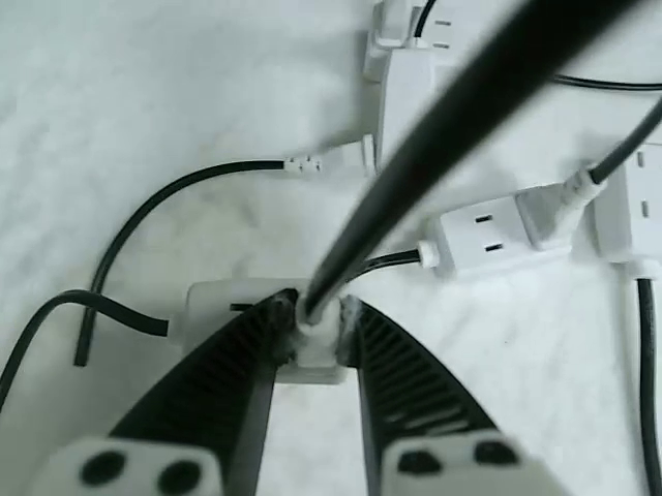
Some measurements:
In this image, which is closer: the white socket cube located at column 486, row 234 or the flat white outlet block located at column 220, row 306? It looks like the flat white outlet block is nearer.
Depth estimate for the small white two-prong plug located at column 314, row 341, please. About 12.1 centimetres.
Depth to the tall white adapter block located at column 414, row 93, please. The camera is 17.7 centimetres from the tall white adapter block located at column 414, row 93.
distance the tall white adapter block located at column 414, row 93 and the surface at column 50, row 150 About 15.6 centimetres.
depth from camera for the white-tipped plug located at column 310, row 163 Estimated at 19.2 centimetres.
How distant is the white socket cube located at column 486, row 234 from the small white two-prong plug located at column 314, row 341? Roughly 8.8 centimetres.
Identify the one closer to the camera: the surface at column 241, row 372 or the surface at column 351, row 131. It's the surface at column 241, row 372.
i need the depth for the surface at column 3, row 436 16.9 centimetres or so.
